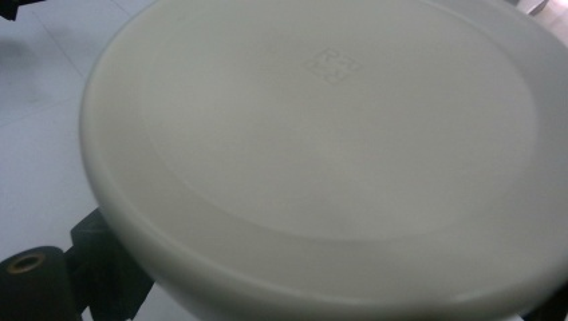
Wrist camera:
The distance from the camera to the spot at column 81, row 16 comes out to thirty-eight centimetres.
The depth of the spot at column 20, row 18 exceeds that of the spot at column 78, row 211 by eighteen centimetres.
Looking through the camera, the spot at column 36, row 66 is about thirty-one centimetres away.
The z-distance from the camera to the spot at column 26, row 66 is thirty-one centimetres.
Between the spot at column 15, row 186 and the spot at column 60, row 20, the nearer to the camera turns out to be the spot at column 15, row 186.
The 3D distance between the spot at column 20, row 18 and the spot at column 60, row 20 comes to five centimetres.
